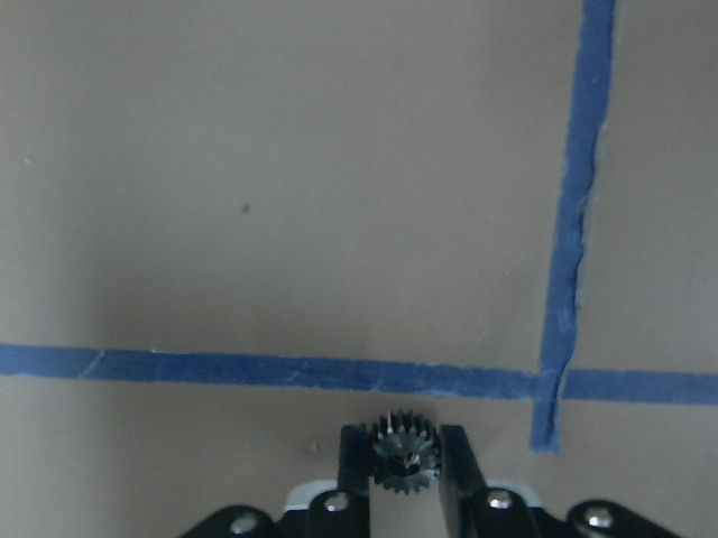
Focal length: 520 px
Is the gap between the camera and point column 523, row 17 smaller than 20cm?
yes
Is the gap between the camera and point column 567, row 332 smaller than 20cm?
yes
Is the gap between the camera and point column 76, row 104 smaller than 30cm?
yes
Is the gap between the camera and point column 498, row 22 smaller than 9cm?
no
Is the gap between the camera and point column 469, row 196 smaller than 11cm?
no
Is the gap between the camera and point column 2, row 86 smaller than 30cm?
yes
